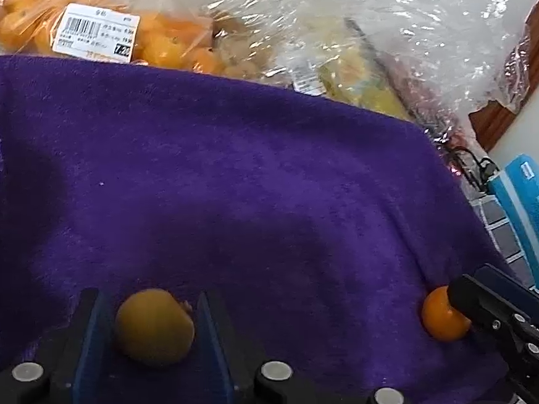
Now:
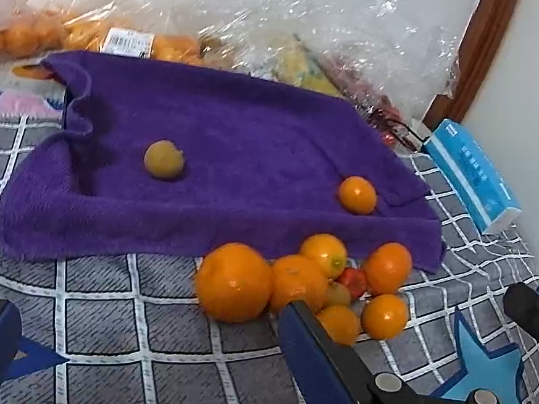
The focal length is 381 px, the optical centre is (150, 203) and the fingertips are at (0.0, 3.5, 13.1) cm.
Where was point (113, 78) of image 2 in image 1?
[63, 111]
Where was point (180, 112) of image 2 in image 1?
[185, 166]
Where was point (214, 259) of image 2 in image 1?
out of view
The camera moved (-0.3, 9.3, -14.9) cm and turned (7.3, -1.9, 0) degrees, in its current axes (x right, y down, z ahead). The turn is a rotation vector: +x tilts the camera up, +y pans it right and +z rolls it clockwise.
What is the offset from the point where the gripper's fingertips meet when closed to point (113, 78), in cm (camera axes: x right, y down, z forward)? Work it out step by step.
In image 1: (63, 111)
Lens distortion: small
Without the rotation = (63, 111) rotated by (-7.3, 1.9, 0) degrees = (78, 162)
Parallax in y = 162 − 78 = 84 px
Pixels from centre = 162 − 203 = -41 px
Depth = (focal length × move down − pixels from centre × move ahead) ÷ parallax = (381 × 9.3 − (-41) × (-14.9)) ÷ 84 = (3543.3 − 610.9) ÷ 84 = 2932.4 ÷ 84 = 34.9 cm
Right of the camera ≈ -3.5 cm
Down from the camera ≈ -12.0 cm
From the fingertips = (right, down, depth) − fingertips = (-3.5, -12.0, 34.9) − (0.0, 3.5, 13.1) = (-3.5, -15.5, 21.8) cm
Would the fingertips close on that exact spot? no
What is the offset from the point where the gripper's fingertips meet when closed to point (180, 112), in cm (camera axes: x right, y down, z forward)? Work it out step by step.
In image 1: (185, 166)
Lens distortion: small
Without the rotation = (185, 166) rotated by (-7.3, 1.9, 0) degrees = (198, 215)
Parallax in y = 215 − 112 = 103 px
Pixels from centre = 215 − 203 = 12 px
Depth = (focal length × move down − pixels from centre × move ahead) ÷ parallax = (381 × 9.3 − 12 × (-14.9)) ÷ 103 = (3543.3 − (-178.8)) ÷ 103 = 3722.1 ÷ 103 = 36.1 cm
Right of the camera ≈ 2.9 cm
Down from the camera ≈ -8.8 cm
From the fingertips = (right, down, depth) − fingertips = (2.9, -8.8, 36.1) − (0.0, 3.5, 13.1) = (2.9, -12.3, 23.0) cm
Would the fingertips close on that exact spot? no
